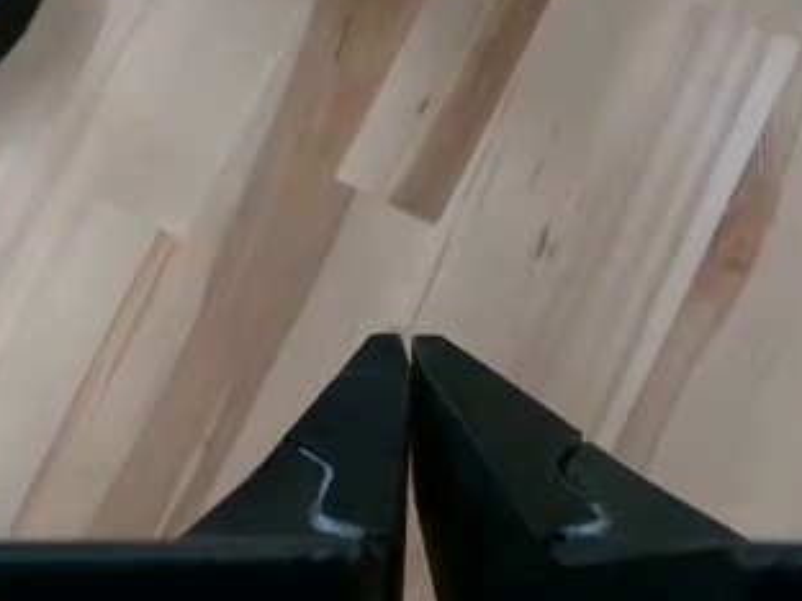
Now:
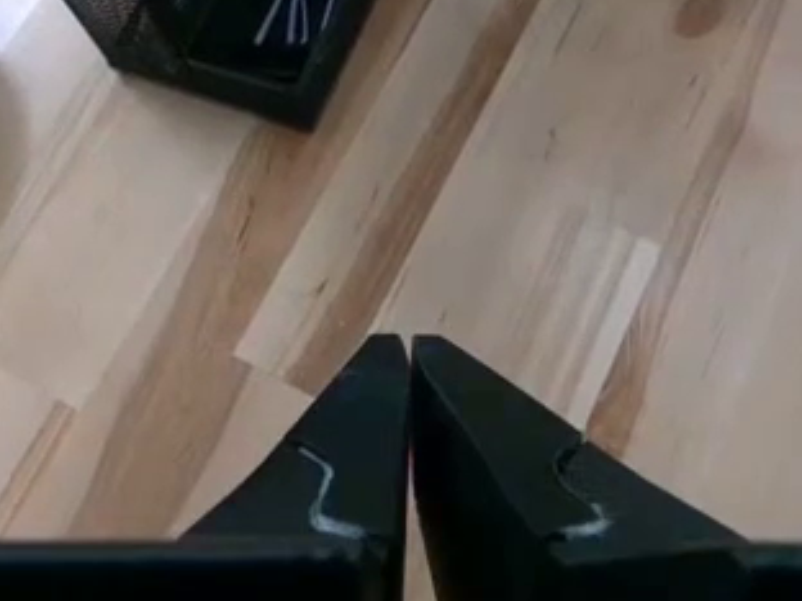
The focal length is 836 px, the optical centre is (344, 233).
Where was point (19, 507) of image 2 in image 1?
[134, 328]
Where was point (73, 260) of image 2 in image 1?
[165, 89]
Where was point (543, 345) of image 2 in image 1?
[666, 151]
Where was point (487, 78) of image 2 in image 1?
out of view
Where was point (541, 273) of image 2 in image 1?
[663, 79]
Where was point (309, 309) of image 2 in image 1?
[413, 128]
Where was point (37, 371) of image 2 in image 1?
[138, 202]
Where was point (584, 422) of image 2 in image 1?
[708, 240]
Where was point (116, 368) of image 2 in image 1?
[217, 196]
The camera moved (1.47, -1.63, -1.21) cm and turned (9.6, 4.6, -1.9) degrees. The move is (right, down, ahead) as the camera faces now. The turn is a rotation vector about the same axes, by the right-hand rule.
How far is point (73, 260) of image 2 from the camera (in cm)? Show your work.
Same point in image 1: (165, 89)
Lens distortion: small
Without the rotation = (165, 89) rotated by (-9.6, -4.6, 1.9) degrees = (99, 222)
Disparity in y = 222 - 260 = -38 px
Pixels from centre = 222 - 233 = -11 px
Depth = (focal length · move down - pixels from centre · move ahead) / disparity = (836 · (-1.63) - (-11) · (-1.21)) / (-38) = (-1362.68 - 13.31) / (-38) = -1375.99 / (-38) = 36.2 cm
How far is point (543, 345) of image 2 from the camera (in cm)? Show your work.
Same point in image 1: (666, 151)
Lens distortion: small
Without the rotation = (666, 151) rotated by (-9.6, -4.6, 1.9) degrees = (591, 301)
Disparity in x = 591 - 543 = 48 px
Pixels from centre = 591 - 344 = 247 px
Depth = (focal length · move right - pixels from centre · move ahead) / disparity = (836 · 1.47 - 247 · (-1.21)) / 48 = (1228.92 - (-298.87)) / 48 = 1527.79 / 48 = 31.8 cm
